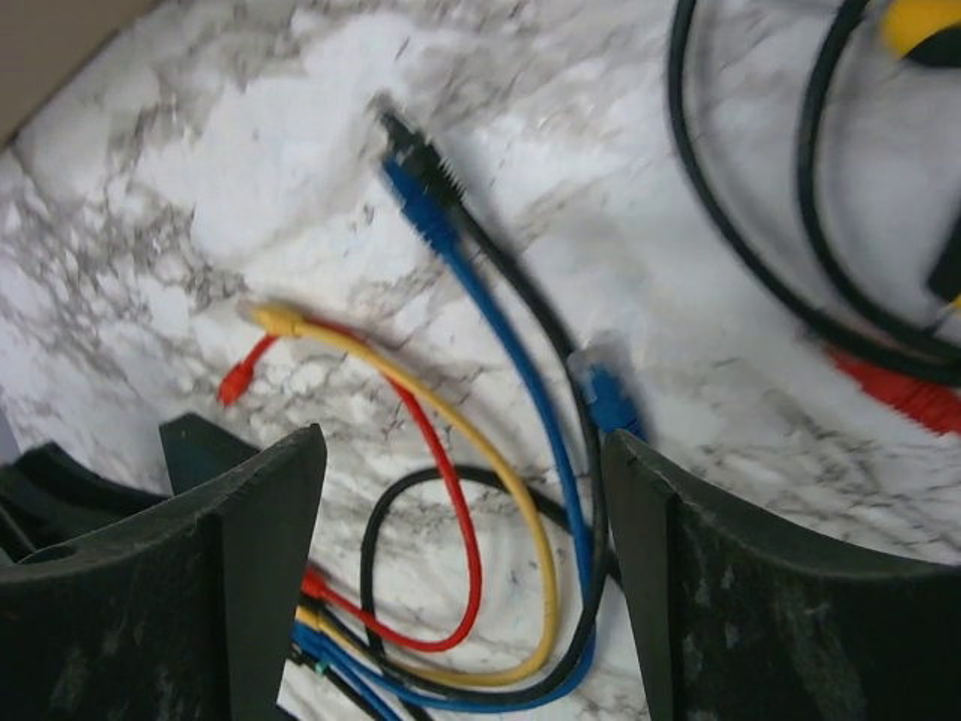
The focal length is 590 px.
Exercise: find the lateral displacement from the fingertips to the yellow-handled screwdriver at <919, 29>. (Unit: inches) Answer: 3.9 right
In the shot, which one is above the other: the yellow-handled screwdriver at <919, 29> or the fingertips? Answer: the yellow-handled screwdriver at <919, 29>
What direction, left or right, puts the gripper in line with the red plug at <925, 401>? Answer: right
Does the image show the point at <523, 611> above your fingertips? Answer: no
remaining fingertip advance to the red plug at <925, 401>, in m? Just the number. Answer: 0.006
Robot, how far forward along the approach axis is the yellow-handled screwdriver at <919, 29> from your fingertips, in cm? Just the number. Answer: 5.2
